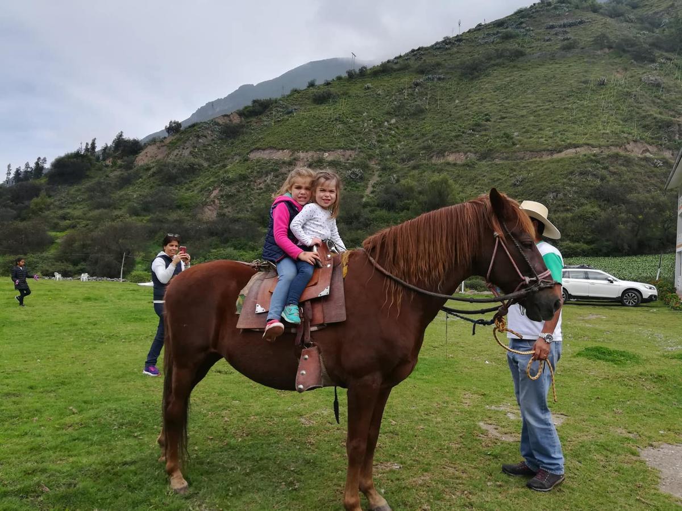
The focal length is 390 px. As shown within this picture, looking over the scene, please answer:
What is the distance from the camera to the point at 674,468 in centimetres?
378

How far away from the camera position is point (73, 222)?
161 feet

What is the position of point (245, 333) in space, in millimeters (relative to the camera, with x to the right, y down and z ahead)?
(-800, 652, 3264)

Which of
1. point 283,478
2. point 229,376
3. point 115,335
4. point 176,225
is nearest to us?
point 283,478

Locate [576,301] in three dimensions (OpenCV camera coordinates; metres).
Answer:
(11.56, 2.25, 19.11)

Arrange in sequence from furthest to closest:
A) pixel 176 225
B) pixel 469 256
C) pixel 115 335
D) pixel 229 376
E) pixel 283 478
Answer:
pixel 176 225, pixel 115 335, pixel 229 376, pixel 283 478, pixel 469 256

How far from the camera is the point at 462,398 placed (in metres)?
5.69

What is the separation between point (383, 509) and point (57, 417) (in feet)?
13.2

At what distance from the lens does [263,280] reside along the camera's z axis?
330cm

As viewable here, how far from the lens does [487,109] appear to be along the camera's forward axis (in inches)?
2430

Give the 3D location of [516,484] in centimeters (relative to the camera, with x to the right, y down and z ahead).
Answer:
(158, 206, 350)

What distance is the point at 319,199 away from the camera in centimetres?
324

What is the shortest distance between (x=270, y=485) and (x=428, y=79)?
85.2 m

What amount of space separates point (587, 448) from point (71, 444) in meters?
5.34

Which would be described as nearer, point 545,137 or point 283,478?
point 283,478

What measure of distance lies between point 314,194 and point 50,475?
131 inches

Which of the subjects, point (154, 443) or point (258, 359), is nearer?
point (258, 359)

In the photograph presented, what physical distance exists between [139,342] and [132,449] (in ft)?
18.3

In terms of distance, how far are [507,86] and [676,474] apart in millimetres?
74821

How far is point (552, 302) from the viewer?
8.95ft

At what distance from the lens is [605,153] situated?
43.6 metres

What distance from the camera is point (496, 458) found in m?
3.94
